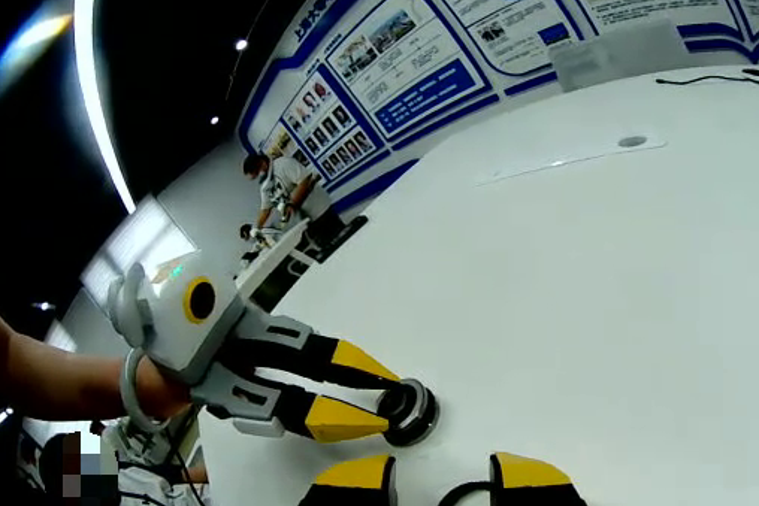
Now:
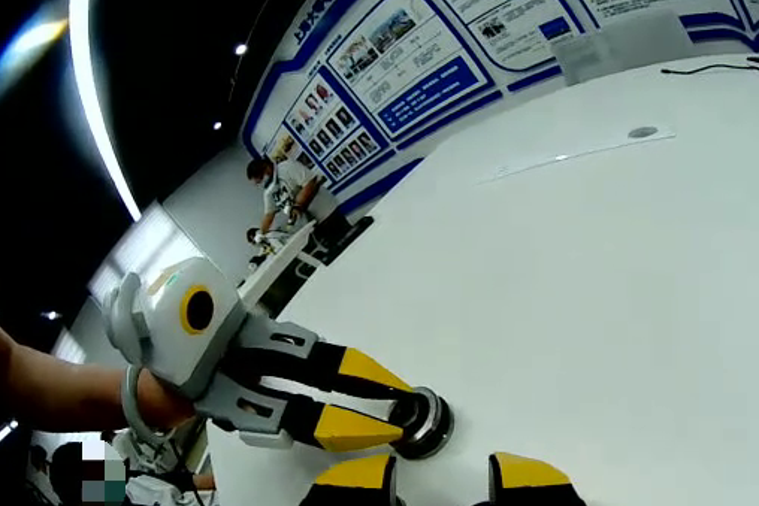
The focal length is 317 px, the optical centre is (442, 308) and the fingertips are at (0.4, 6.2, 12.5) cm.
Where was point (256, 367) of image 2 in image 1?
[251, 358]
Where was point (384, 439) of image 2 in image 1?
[373, 429]
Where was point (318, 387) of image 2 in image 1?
[311, 377]
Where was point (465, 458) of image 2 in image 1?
[451, 446]
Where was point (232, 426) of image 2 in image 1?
[226, 413]
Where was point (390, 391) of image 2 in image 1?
[380, 381]
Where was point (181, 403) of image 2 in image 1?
[178, 390]
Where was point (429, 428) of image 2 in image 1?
[415, 417]
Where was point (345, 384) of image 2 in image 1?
[337, 374]
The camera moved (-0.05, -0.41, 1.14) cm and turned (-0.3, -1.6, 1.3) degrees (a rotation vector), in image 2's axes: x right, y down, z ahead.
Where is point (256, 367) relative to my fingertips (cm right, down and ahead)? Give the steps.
Same point in image 1: (251, 358)
Lens distortion: too large to triangulate
Depth ≈ 18.6 cm
Right of the camera ≈ -12.6 cm
Down from the camera ≈ 4.1 cm
From the fingertips = (right, down, depth) - fingertips = (-12.6, 4.1, 18.6) - (0.4, 6.2, 12.5) = (-13.0, -2.1, 6.1) cm
Is that point where the fingertips would close? no
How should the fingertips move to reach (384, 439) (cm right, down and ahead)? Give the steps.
Same point in image 1: (373, 429)
Lens distortion: too large to triangulate
Depth ≈ 15.8 cm
Right of the camera ≈ -3.1 cm
Down from the camera ≈ 7.1 cm
From the fingertips = (right, down, depth) - fingertips = (-3.1, 7.1, 15.8) - (0.4, 6.2, 12.5) = (-3.5, 0.9, 3.3) cm
Is that point where the fingertips would close? no
